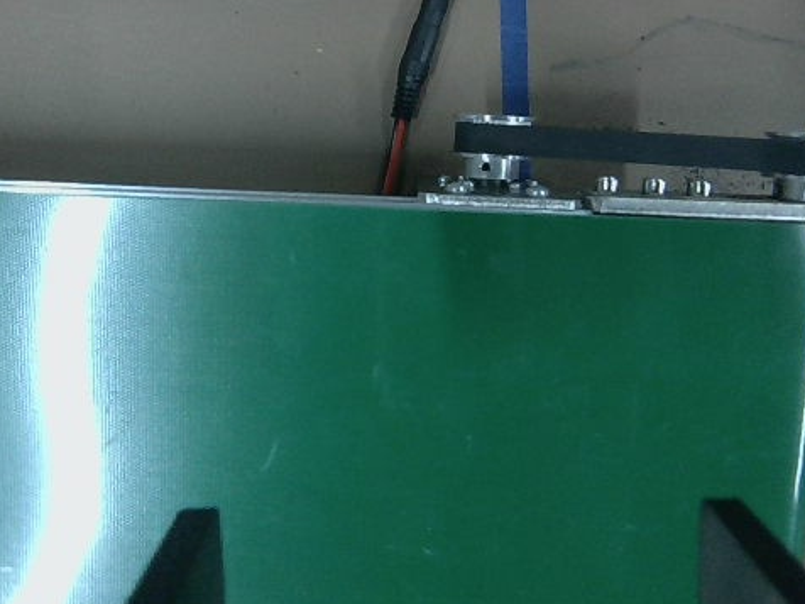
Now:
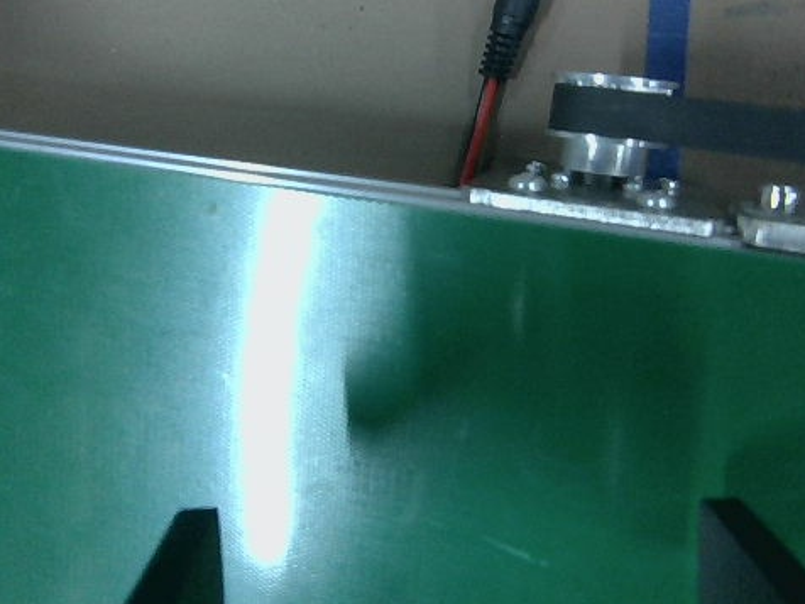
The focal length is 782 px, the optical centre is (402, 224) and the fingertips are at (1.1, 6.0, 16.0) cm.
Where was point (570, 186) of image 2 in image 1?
[475, 188]
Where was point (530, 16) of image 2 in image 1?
[424, 75]
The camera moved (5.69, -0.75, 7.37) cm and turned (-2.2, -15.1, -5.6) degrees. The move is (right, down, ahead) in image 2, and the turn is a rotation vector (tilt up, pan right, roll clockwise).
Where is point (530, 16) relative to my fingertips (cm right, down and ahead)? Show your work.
Match in image 1: (424, 75)
Lens distortion: small
Corrected for the turn = (424, 75) rotated by (2.2, 15.1, 5.6) degrees = (655, 49)
Shift in x = 655 − 530 = 125 px
Pixels from centre = 655 − 402 = 253 px
Depth = (focal length × move right − pixels from centre × move ahead) ÷ shift = (782 × 5.69 − 253 × 7.37) ÷ 125 = (4449.58 − 1864.61) ÷ 125 = 2584.97 ÷ 125 = 20.7 cm
Right of the camera = (x − centre x) × depth ÷ focal length = (530 − 402) × 20.7 ÷ 782 = 3.4 cm
Down from the camera = (y − centre y) × depth ÷ focal length = (16 − 224) × 20.7 ÷ 782 = -5.5 cm
From the fingertips = (right, down, depth) − fingertips = (3.4, -5.5, 20.7) − (1.1, 6.0, 16.0) = (2.3, -11.5, 4.7) cm
If I closed now, would that point be between the fingertips? no
